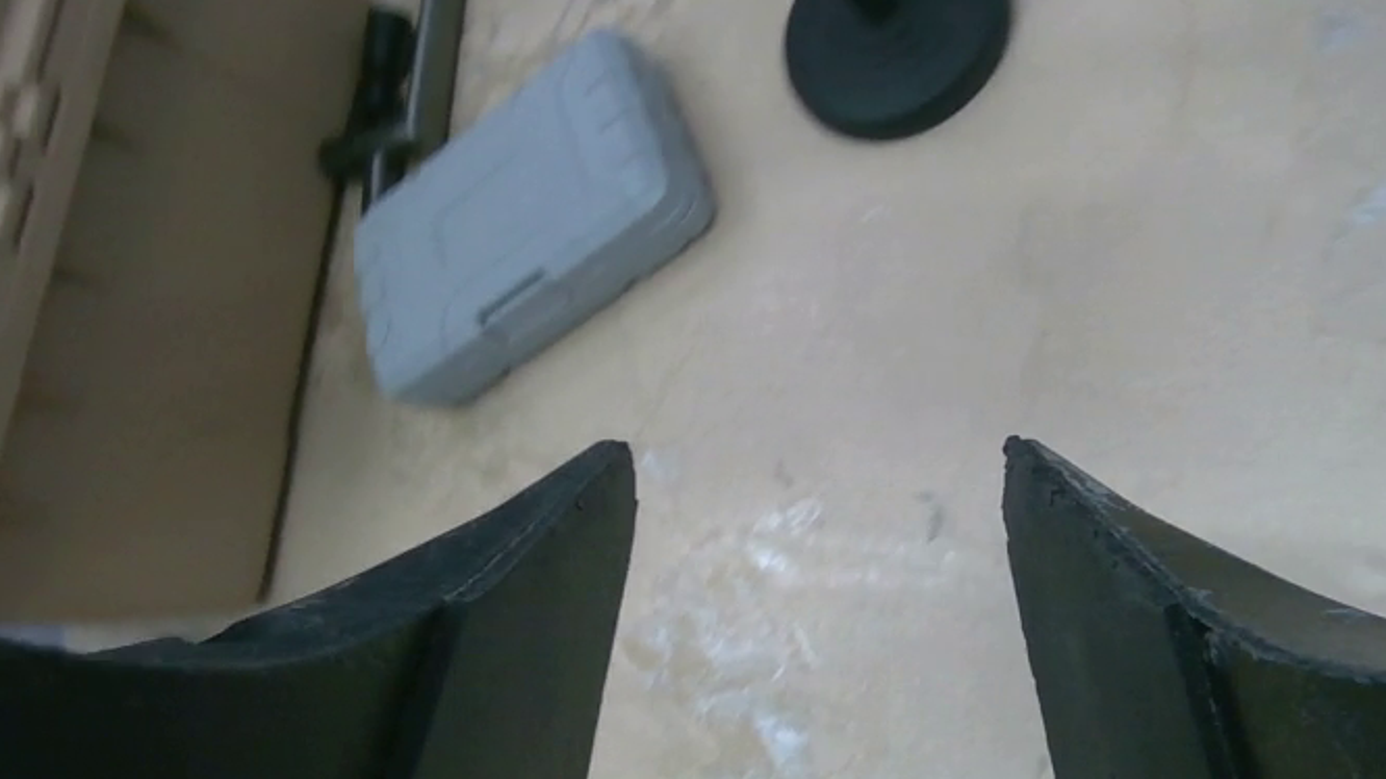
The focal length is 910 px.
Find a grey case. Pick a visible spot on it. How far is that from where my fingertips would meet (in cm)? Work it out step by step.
Where the fingertips would meet: pixel (808, 510), depth ≈ 14.8 cm
Grey case: pixel (554, 203), depth ≈ 42.4 cm
Ahead = object depth - fingertip depth = 42.4 - 14.8 = 27.6 cm
Right of the fingertips ≈ -12.3 cm
Down from the fingertips ≈ -9.5 cm
Straight-line distance = sqrt(ahead^2 + right^2 + down^2) = sqrt(27.6^2 + (-12.3)^2 + (-9.5)^2) = 31.7 cm
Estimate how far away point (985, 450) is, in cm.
35.1
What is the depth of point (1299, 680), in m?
0.060
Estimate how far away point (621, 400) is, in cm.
44.0
